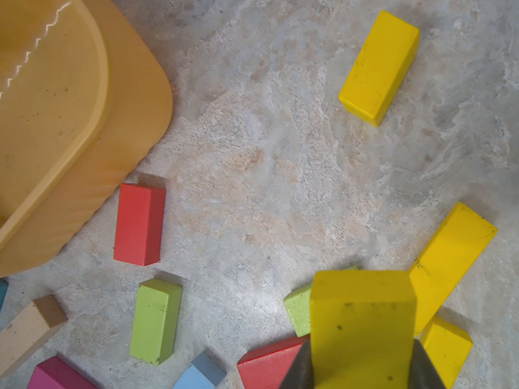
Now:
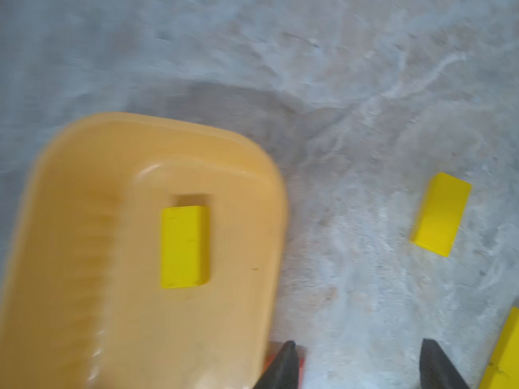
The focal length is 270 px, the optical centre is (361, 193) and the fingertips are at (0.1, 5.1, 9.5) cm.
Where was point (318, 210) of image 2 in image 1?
[252, 62]
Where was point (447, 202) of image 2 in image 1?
[383, 48]
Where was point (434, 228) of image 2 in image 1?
[361, 80]
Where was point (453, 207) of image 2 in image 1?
[390, 57]
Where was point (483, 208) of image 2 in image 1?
[445, 78]
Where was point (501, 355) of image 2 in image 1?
[426, 249]
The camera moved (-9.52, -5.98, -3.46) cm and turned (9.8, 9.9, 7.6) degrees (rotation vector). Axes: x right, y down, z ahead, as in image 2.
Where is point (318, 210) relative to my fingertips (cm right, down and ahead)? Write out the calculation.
Same point in image 1: (252, 62)
Lens distortion: small
Without the rotation = (252, 62) rotated by (-9.8, -9.9, -7.6) degrees = (188, 125)
Shift in x = 188 - 318 = -130 px
Pixels from centre = 188 - 361 = -173 px
Depth = (focal length * move right - pixels from centre * move ahead) / shift = (270 * (-9.52) - (-173) * (-3.46)) / (-130) = (-2570.4 - 598.58) / (-130) = -3168.98 / (-130) = 24.4 cm
Right of the camera = (x - centre x) * depth / focal length = (318 - 361) * 24.4 / 270 = -3.9 cm
Down from the camera = (y - centre y) * depth / focal length = (210 - 193) * 24.4 / 270 = 1.5 cm
Offset = (right, down, depth) - fingertips = (-3.9, 1.5, 24.4) - (0.1, 5.1, 9.5) = (-4.0, -3.6, 14.9) cm
Between the fingers? no
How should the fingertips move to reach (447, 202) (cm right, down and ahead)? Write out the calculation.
Same point in image 1: (383, 48)
Lens distortion: small
Without the rotation = (383, 48) rotated by (-9.8, -9.9, -7.6) degrees = (321, 104)
Shift in x = 321 - 447 = -126 px
Pixels from centre = 321 - 361 = -40 px
Depth = (focal length * move right - pixels from centre * move ahead) / shift = (270 * (-9.52) - (-40) * (-3.46)) / (-126) = (-2570.4 - 138.4) / (-126) = -2708.8 / (-126) = 21.5 cm
Right of the camera = (x - centre x) * depth / focal length = (447 - 361) * 21.5 / 270 = 6.8 cm
Down from the camera = (y - centre y) * depth / focal length = (202 - 193) * 21.5 / 270 = 0.7 cm
Offset = (right, down, depth) - fingertips = (6.8, 0.7, 21.5) - (0.1, 5.1, 9.5) = (6.7, -4.4, 12.0) cm
Between the fingers? no
